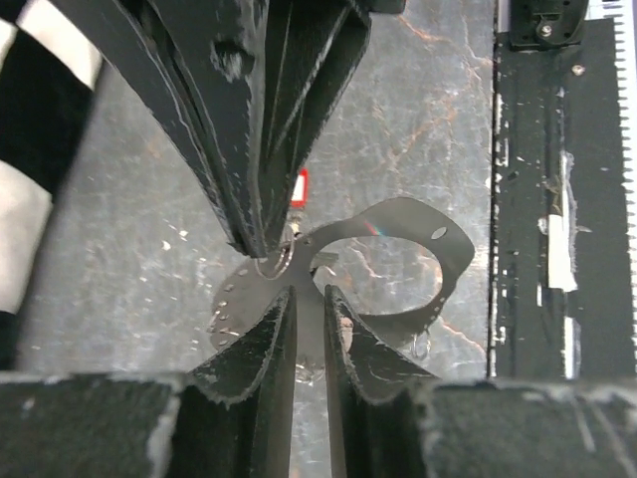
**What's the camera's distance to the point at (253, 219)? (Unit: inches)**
4.8

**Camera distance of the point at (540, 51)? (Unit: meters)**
0.453

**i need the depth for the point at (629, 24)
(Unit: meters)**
0.439

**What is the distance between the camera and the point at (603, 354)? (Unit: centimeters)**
36.3

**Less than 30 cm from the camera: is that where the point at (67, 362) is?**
no

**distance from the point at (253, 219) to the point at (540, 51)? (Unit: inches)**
18.1

